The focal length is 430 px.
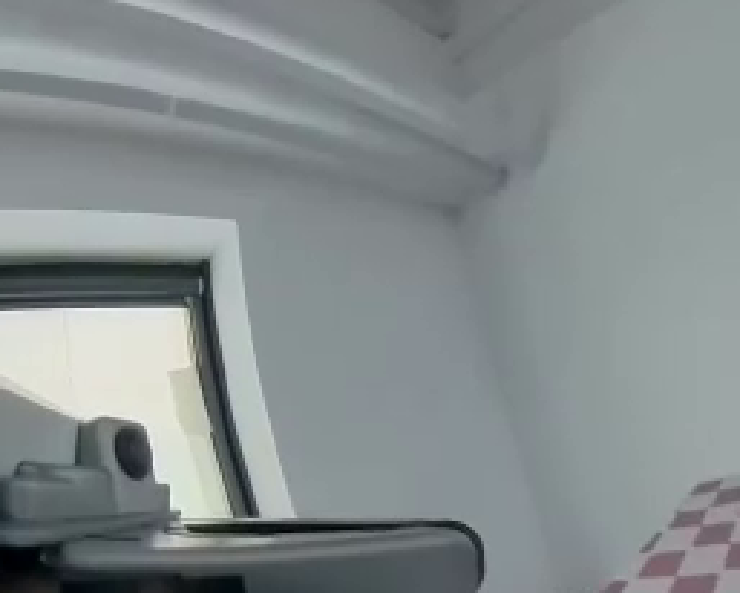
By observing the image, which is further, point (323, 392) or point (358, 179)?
point (358, 179)

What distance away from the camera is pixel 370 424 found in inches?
55.22

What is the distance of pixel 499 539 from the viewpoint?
1480 millimetres

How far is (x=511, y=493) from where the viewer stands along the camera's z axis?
1607 mm

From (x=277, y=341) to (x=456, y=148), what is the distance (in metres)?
0.968

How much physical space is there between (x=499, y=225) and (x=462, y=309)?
399mm

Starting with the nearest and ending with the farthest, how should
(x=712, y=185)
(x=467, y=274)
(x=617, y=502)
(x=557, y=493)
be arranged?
(x=712, y=185), (x=617, y=502), (x=557, y=493), (x=467, y=274)

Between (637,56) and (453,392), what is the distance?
58.96 inches

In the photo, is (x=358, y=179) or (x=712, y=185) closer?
(x=712, y=185)

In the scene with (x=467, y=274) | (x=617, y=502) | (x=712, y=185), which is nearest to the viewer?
(x=712, y=185)

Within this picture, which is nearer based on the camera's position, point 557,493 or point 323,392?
point 323,392

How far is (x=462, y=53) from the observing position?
223.4cm

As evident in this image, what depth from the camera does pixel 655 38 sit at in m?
1.334

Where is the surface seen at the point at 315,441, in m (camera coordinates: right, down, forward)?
(-0.171, 0.402, 1.279)

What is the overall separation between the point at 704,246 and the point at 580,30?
110.2 cm

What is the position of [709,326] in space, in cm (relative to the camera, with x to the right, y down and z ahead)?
(106.7, 6.4, 111.2)

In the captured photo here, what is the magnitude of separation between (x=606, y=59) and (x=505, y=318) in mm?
1154

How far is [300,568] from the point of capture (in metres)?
0.085

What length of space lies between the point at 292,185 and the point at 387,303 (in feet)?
1.692

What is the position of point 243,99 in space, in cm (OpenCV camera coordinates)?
(-36.5, -52.3, 126.1)

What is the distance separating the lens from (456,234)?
204.1cm

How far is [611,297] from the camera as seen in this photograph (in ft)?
4.652

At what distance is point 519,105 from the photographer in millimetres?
1831
